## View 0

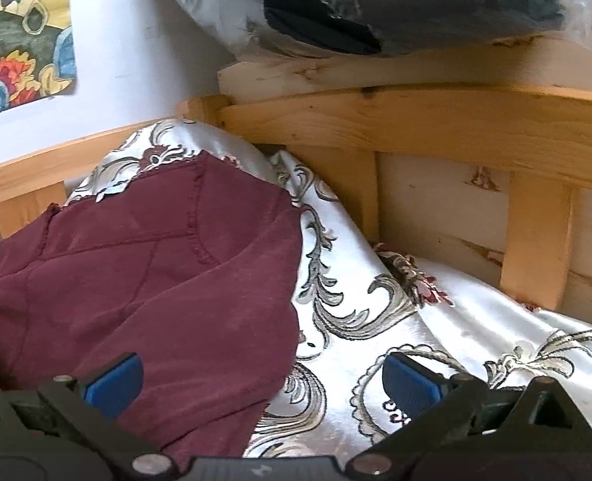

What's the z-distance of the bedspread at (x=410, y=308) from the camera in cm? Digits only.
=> 22.6
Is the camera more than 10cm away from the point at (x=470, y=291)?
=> yes
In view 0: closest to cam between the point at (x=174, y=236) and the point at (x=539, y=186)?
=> point at (x=539, y=186)
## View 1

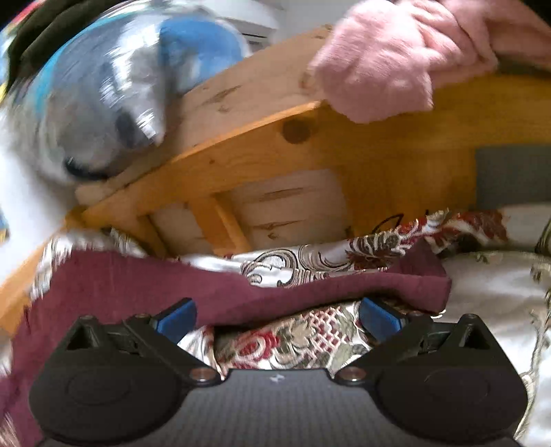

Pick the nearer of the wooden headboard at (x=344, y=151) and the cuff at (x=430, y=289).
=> cuff
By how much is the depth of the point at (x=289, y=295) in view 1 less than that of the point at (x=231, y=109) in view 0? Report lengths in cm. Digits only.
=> 35.3
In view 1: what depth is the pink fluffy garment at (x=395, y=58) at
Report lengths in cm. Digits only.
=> 10.3
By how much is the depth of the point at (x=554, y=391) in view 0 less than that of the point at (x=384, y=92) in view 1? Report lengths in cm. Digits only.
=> 4.7
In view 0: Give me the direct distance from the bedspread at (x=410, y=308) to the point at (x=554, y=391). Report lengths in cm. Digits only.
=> 15.4
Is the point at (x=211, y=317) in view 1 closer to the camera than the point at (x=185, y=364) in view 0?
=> yes
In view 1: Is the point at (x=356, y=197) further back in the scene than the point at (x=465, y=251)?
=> yes
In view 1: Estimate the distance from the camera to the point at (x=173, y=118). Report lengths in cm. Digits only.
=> 27.0
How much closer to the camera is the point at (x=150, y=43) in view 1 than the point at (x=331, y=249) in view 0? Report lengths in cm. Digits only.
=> 13.2
